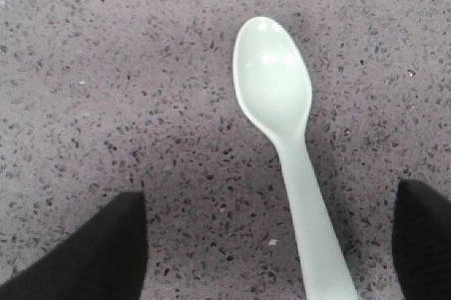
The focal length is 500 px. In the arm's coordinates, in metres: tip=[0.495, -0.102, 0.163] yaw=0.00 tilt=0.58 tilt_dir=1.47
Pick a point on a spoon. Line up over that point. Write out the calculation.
Spoon: pixel (294, 175)
Spot straight below the gripper: (246, 208)
Offset right in the image ≈ 0.021 m
Offset up in the image ≈ 0.015 m
Image right, in the arm's axes = (cos(yaw), sin(yaw)) = (cos(0.00), sin(0.00)) = (1.000, 0.000)
Image up, in the arm's axes = (-sin(yaw), cos(yaw)) = (0.000, 1.000)
Move = offset right × image right + offset up × image up = 0.021 × (1.000, 0.000) + 0.015 × (0.000, 1.000) = (0.021, 0.015) m
New position = tip + move = (0.495, -0.102) + (0.021, 0.015) = (0.516, -0.087) m
Distance to move = √(0.021² + 0.015²) = 0.026 m
Lined up already (within 0.02 m)? 0.026 ≥ 0.02, so no
